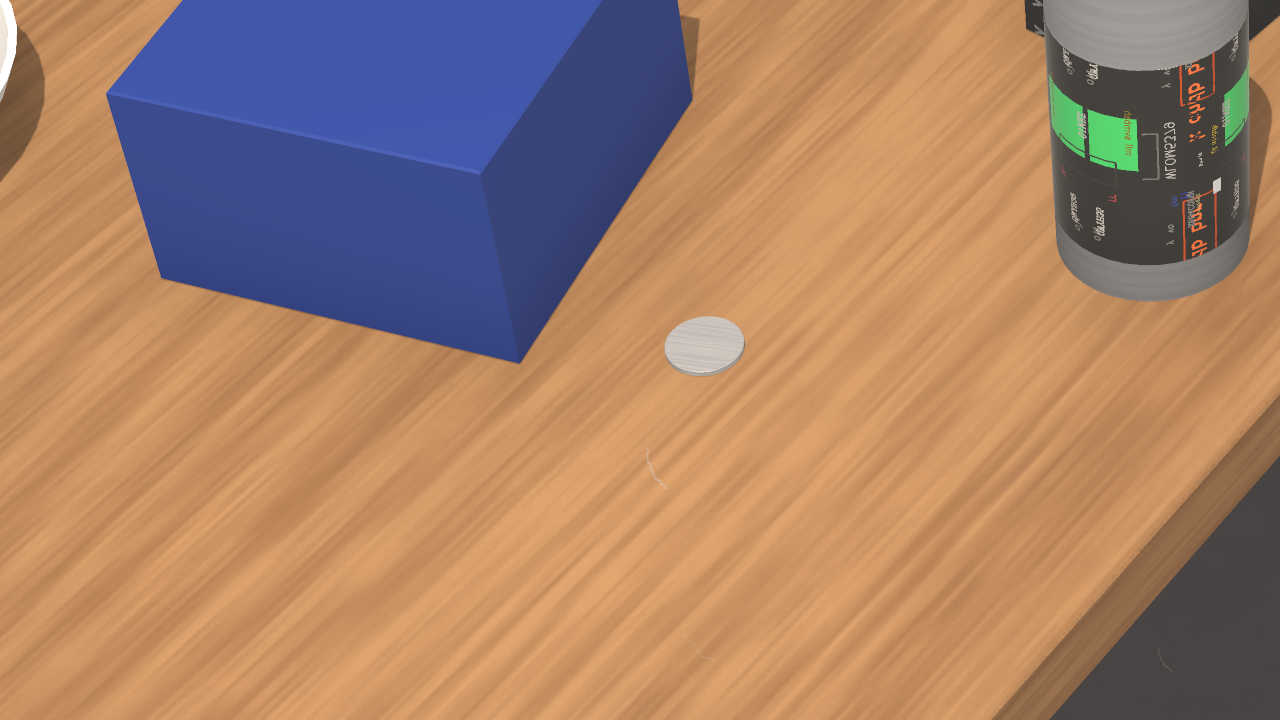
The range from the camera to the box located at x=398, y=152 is 101 centimetres.
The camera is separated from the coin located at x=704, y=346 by 105 centimetres.
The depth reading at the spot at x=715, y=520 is 100 centimetres.
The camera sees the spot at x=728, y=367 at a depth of 104 centimetres.
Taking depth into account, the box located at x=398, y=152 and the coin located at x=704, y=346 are 11 centimetres apart.
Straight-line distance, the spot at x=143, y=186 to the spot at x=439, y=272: 10 centimetres.
